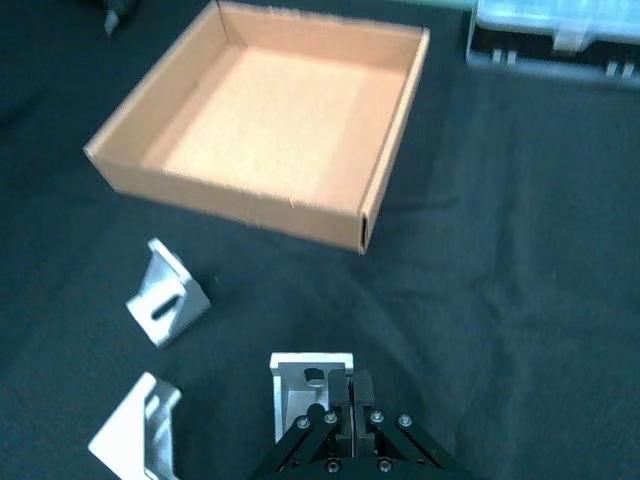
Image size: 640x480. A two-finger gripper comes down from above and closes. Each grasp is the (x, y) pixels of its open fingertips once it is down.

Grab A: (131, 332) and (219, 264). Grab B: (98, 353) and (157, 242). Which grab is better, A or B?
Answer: A

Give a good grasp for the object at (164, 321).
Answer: [[141, 272], [192, 332]]

